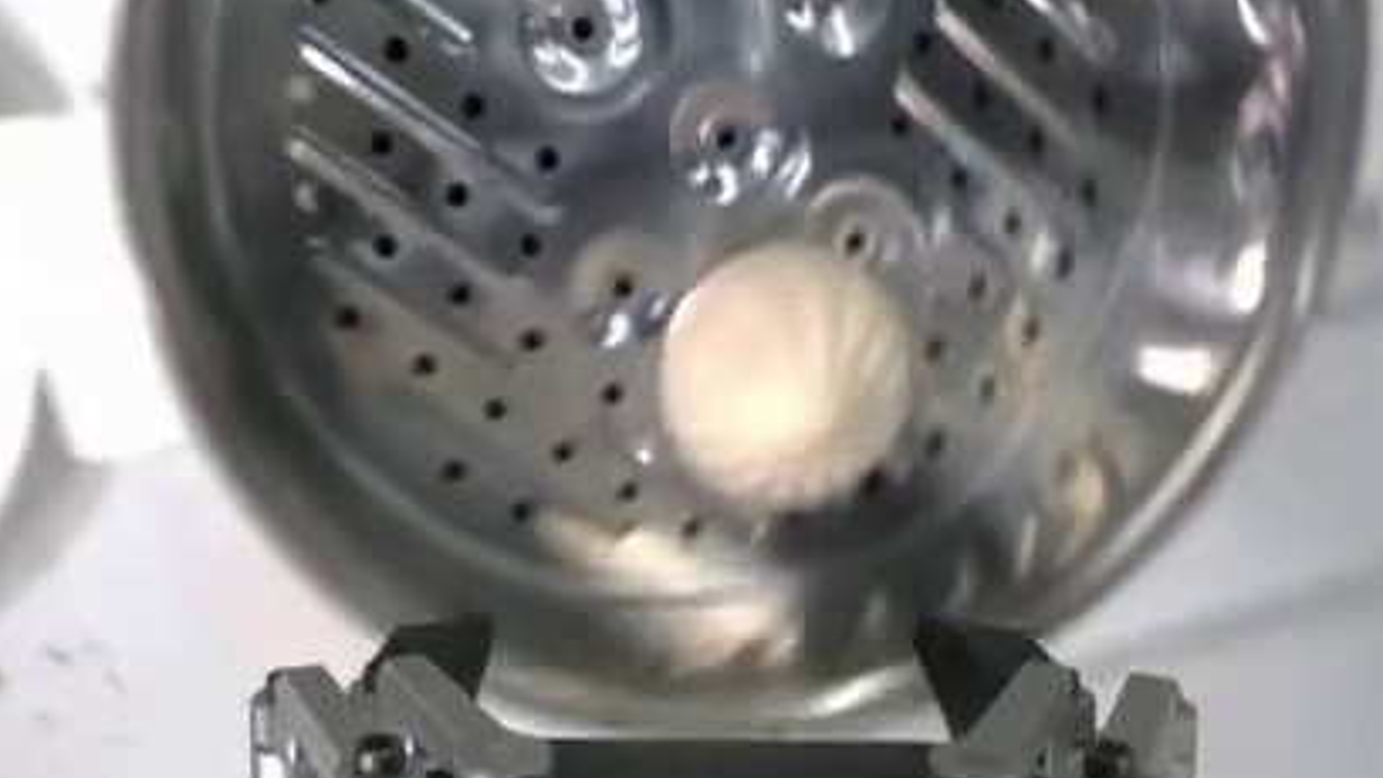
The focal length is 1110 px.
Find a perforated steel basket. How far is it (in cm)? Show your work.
Position in the image: (593, 15)
Edge pixels: (136, 236), (1330, 236)
Apparent span = 1330 − 136 = 1194 px
Physical span ≈ 30.7 cm
Depth = focal length × physical span ÷ apparent span = 1110 × 30.7 ÷ 1194 = 28.5 cm
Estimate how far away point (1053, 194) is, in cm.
35.6
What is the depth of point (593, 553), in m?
0.35
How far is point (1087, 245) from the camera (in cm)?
36.1
